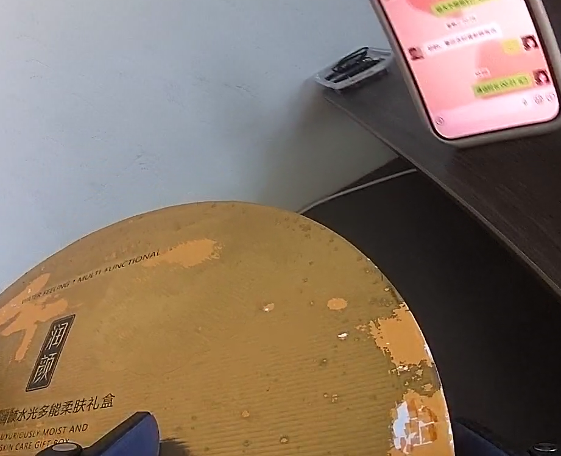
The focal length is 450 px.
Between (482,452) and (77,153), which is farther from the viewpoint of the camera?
(77,153)

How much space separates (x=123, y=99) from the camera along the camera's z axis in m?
0.517

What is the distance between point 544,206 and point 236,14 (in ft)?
1.445

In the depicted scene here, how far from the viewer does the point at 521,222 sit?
15.5 cm

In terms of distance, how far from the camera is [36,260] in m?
0.586

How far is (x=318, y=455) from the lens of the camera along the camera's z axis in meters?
0.104

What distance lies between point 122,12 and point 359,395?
0.517 metres

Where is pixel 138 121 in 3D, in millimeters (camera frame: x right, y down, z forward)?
(-173, -136, 530)

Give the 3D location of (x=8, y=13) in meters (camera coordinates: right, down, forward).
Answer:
(-0.339, -0.287, 0.449)

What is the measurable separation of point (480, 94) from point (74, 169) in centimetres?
49.8

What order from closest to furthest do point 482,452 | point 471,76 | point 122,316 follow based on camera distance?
point 482,452, point 122,316, point 471,76

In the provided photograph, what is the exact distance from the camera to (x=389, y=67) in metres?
0.448

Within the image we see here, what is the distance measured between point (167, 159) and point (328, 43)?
240 millimetres

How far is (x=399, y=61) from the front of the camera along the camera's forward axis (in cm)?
21.8

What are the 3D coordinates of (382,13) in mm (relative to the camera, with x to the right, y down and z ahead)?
(49, -111, 209)

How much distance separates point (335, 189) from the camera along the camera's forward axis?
58.6cm

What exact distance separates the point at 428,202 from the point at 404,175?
0.082 meters

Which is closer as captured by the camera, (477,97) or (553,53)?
(553,53)

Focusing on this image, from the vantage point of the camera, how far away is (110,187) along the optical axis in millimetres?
559

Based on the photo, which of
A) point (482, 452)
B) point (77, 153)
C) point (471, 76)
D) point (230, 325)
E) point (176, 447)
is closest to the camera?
point (482, 452)

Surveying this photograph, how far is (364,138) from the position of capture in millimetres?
562

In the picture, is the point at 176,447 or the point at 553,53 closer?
the point at 176,447

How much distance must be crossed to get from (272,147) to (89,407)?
447 millimetres
